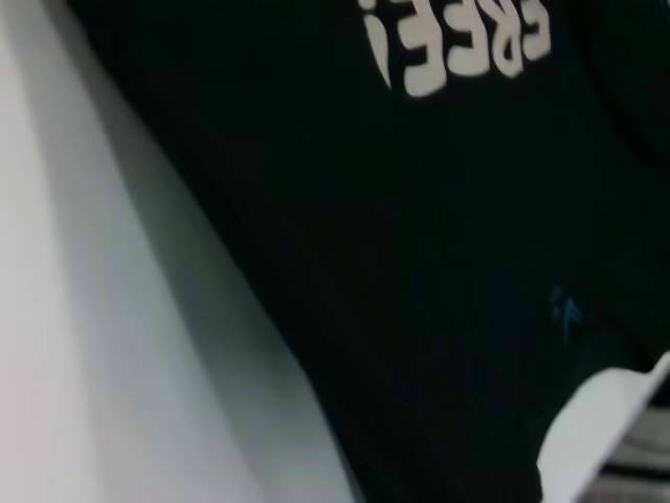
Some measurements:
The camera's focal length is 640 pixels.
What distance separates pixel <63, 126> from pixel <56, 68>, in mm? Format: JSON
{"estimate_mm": 16}

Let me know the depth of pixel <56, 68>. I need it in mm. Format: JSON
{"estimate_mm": 180}

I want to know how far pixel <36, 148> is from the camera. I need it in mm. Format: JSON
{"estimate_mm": 175}

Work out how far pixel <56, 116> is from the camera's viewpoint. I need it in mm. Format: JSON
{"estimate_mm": 179}

